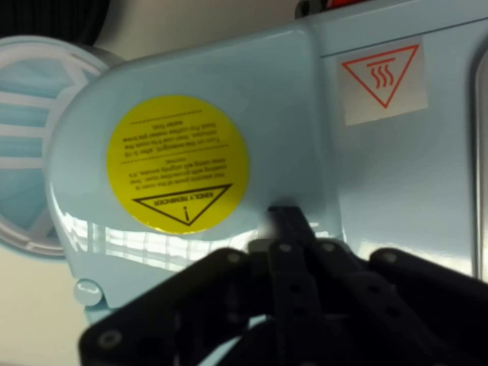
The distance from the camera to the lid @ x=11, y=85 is 19.5 cm.
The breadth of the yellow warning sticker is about 6.4 cm.
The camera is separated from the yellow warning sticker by 16.6 cm.
